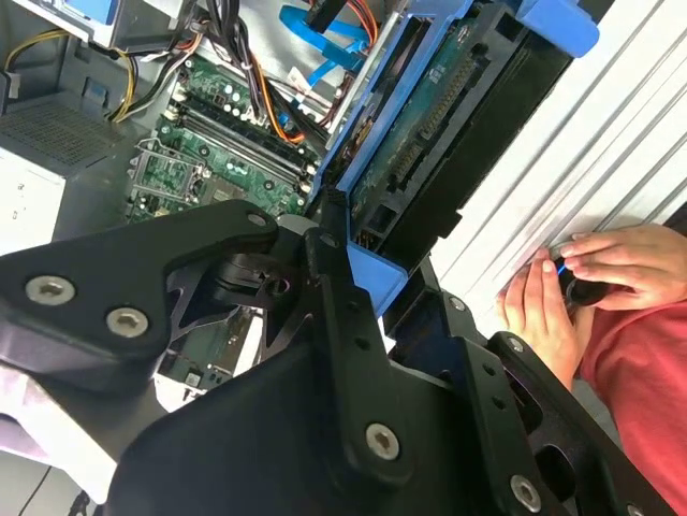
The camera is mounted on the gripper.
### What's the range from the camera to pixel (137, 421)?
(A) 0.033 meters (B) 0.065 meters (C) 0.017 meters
B

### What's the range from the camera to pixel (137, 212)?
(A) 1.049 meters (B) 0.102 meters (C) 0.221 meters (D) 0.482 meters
D

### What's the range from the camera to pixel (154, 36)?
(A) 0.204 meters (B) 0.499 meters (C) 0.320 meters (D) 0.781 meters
C

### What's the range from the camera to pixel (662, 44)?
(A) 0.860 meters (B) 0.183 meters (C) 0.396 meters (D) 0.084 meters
C

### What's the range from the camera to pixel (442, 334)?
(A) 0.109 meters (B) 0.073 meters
A

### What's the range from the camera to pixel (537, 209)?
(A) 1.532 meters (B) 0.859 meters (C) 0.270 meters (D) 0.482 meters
D

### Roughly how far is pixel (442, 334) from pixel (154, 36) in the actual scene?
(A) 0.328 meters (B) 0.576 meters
A

